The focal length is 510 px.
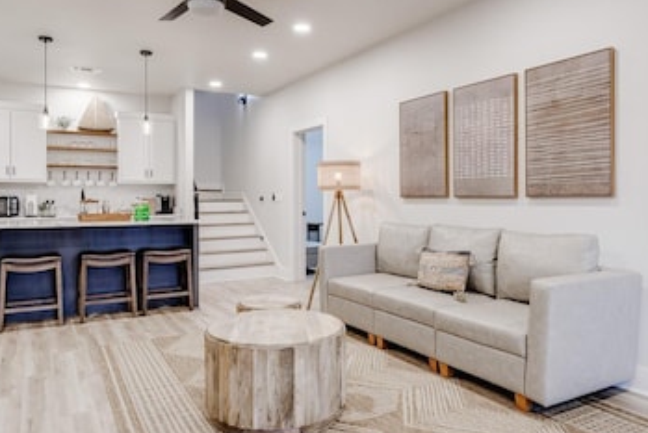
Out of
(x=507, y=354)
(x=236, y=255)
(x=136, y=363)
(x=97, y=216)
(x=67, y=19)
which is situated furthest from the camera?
(x=236, y=255)

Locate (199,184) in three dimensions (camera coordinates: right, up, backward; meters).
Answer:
(-2.43, 0.63, -9.89)

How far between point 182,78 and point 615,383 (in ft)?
19.8

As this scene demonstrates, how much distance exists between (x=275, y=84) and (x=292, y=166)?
1.21m

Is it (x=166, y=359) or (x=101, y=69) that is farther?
(x=101, y=69)

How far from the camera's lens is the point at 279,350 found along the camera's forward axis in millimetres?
2513

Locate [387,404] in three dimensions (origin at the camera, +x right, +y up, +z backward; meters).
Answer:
(0.36, -1.08, -3.02)

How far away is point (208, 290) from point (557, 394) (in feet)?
15.3

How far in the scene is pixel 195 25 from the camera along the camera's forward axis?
478cm

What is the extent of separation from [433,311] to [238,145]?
256 inches

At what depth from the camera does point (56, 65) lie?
624cm

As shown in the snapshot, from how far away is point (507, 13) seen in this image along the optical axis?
3973 mm

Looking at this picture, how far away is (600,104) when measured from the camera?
331cm

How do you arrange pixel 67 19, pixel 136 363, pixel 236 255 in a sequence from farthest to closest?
pixel 236 255
pixel 67 19
pixel 136 363

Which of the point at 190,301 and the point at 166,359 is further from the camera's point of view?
the point at 190,301

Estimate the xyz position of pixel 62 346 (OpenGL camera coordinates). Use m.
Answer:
(-2.12, -1.04, -4.15)

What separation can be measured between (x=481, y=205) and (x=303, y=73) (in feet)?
11.3

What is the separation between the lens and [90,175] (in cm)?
766

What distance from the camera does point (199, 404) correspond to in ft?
9.84

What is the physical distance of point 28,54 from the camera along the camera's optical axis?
226 inches

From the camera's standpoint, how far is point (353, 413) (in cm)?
289

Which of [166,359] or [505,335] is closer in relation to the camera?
[505,335]

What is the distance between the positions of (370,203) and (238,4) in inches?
112
